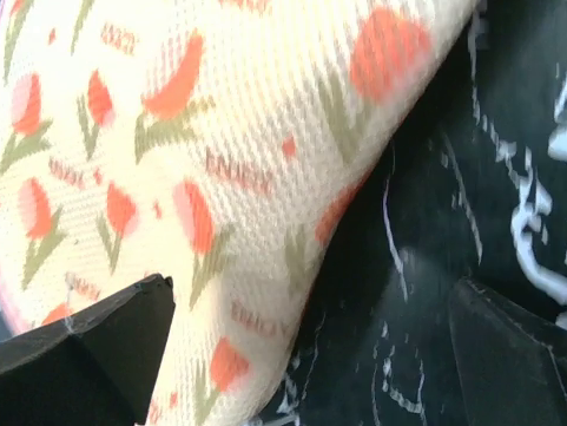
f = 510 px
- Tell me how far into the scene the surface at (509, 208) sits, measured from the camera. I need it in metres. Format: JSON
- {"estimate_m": 0.134}
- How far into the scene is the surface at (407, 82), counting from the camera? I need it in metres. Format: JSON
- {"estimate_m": 0.122}
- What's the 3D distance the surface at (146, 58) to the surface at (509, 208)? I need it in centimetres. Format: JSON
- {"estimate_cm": 11.6}
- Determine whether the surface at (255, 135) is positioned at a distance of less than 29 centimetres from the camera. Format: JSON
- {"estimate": true}
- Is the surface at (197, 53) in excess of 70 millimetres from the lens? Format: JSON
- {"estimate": true}
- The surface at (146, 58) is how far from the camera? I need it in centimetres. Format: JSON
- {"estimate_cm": 16.1}
